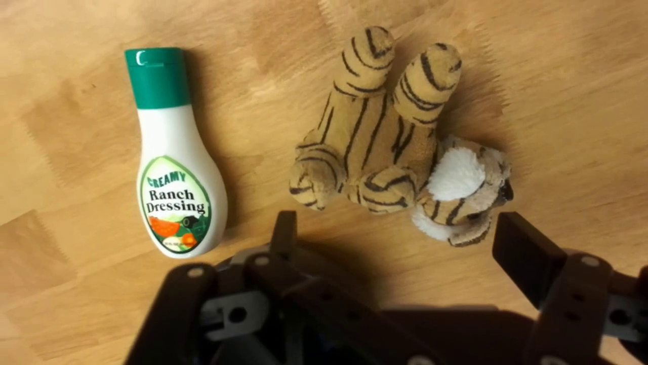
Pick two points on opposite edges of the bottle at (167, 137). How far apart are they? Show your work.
Physical span ~ 14.4 cm
Endpoints: (147, 49), (195, 255)
Apparent span = sqrt((195 - 147)**2 + (255 - 49)**2) = 212 px
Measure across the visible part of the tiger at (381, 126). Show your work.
Physical span ~ 6.9 cm
Endpoints: (324, 109), (436, 143)
Apparent span = sqrt((436 - 324)**2 + (143 - 109)**2) = 117 px
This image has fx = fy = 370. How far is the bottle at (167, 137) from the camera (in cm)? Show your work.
Depth = focal length * physical span / apparent span = 370 * 14.4 / 212 = 25.1 cm
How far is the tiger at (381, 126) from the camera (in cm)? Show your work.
Depth = focal length * physical span / apparent span = 370 * 6.9 / 117 = 21.8 cm
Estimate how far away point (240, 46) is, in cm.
25.6
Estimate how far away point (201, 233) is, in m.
0.27
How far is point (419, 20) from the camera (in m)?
0.23
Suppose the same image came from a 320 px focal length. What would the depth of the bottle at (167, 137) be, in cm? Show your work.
Depth = focal length * physical span / apparent span = 320 * 14.4 / 212 = 21.7 cm
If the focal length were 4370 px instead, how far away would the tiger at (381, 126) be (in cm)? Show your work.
Depth = focal length * physical span / apparent span = 4370 * 6.9 / 117 = 257.7 cm
